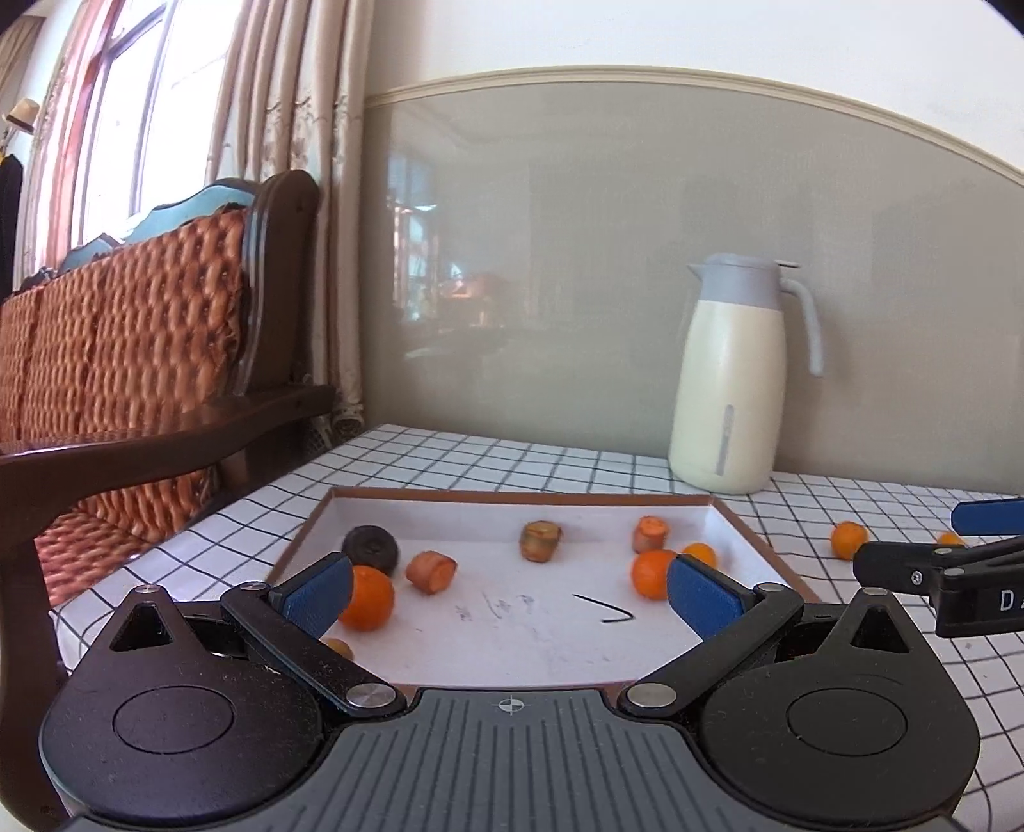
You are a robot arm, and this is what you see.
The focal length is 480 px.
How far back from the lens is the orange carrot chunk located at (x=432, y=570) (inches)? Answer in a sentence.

From the lens, the orange carrot chunk located at (x=432, y=570) is about 12.4 inches away.

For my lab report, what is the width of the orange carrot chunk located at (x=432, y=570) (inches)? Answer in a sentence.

In reality, the orange carrot chunk located at (x=432, y=570) is 1.2 inches wide.

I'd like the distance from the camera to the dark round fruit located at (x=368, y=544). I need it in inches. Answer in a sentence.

The depth of the dark round fruit located at (x=368, y=544) is 12.9 inches.

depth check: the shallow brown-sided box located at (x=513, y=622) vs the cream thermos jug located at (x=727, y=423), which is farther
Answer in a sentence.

Of the shallow brown-sided box located at (x=513, y=622) and the cream thermos jug located at (x=727, y=423), the more remote from the camera is the cream thermos jug.

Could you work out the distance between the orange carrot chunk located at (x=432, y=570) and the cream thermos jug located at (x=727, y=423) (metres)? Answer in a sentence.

The distance from the orange carrot chunk located at (x=432, y=570) to the cream thermos jug located at (x=727, y=423) is 0.354 metres.

